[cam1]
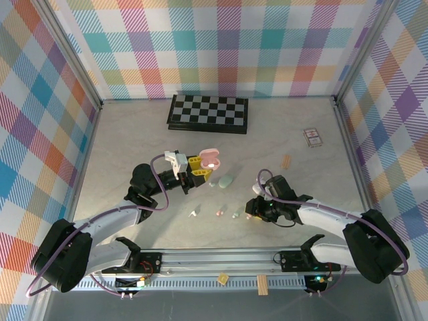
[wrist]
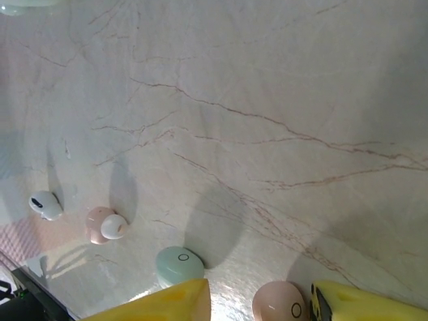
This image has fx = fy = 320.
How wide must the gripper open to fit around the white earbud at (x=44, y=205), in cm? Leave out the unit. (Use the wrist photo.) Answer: 1.6
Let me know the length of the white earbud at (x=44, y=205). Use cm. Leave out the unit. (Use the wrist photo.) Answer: 2.3
